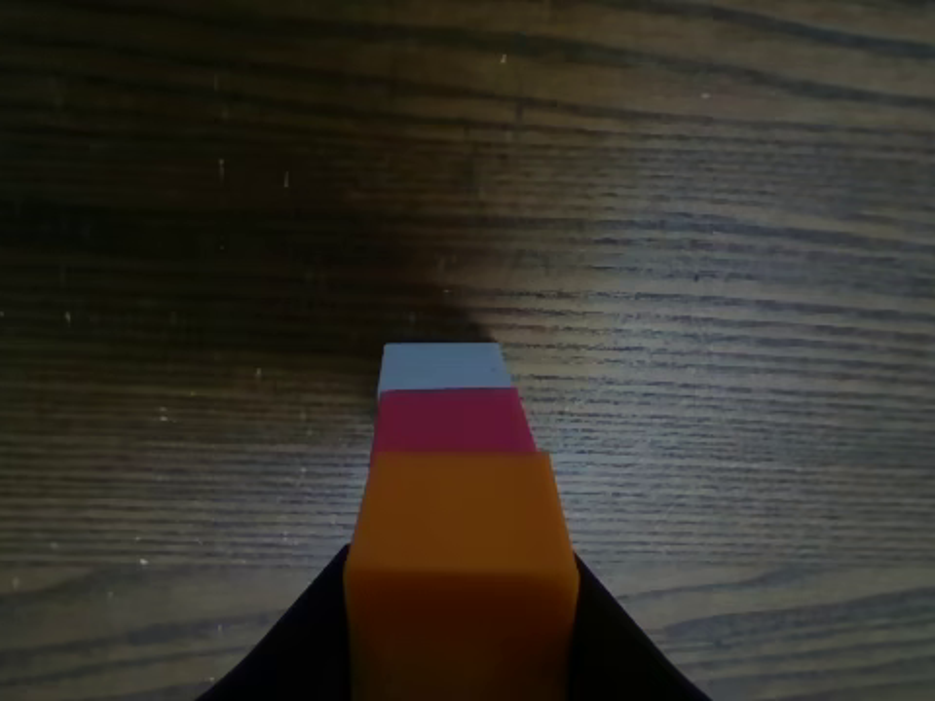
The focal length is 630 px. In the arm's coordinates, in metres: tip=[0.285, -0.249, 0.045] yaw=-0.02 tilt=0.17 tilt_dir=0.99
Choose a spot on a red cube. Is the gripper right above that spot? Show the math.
Red cube: pixel (448, 421)
Where the gripper would land: (453, 584)
Error right in the picture ≈ 0.000 m
Error up in the picture ≈ 0.019 m
Picture right, in the arm's axes = (cos(yaw), sin(yaw)) = (cos(-0.02), sin(-0.02)) = (1.000, -0.020)
Picture up, in the arm's axes = (-sin(yaw), cos(yaw)) = (0.020, 1.000)
Move = error right × picture right + error up × picture up = 0.000 × (1.000, -0.020) + 0.019 × (0.020, 1.000) = (0.000, 0.019) m
Goal = tip + move = (0.285, -0.249) + (0.000, 0.019) = (0.285, -0.230) m
Length of the move = √(0.000² + 0.019²) = 0.019 m
Lined up (within 0.02 m)? 0.019 < 0.02, so yes
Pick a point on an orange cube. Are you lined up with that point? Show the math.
Orange cube: pixel (462, 546)
Where the gripper would land: (453, 584)
Error right in the picture ≈ 0.000 m
Error up in the picture ≈ 0.016 m
Picture right, in the arm's axes = (cos(yaw), sin(yaw)) = (cos(-0.02), sin(-0.02)) = (1.000, -0.020)
Picture up, in the arm's axes = (-sin(yaw), cos(yaw)) = (0.020, 1.000)
Move = error right × picture right + error up × picture up = 0.000 × (1.000, -0.020) + 0.016 × (0.020, 1.000) = (0.000, 0.016) m
Goal = tip + move = (0.285, -0.249) + (0.000, 0.016) = (0.285, -0.233) m
Length of the move = √(0.000² + 0.016²) = 0.016 m
Lined up (within 0.02 m)? 0.016 < 0.02, so yes
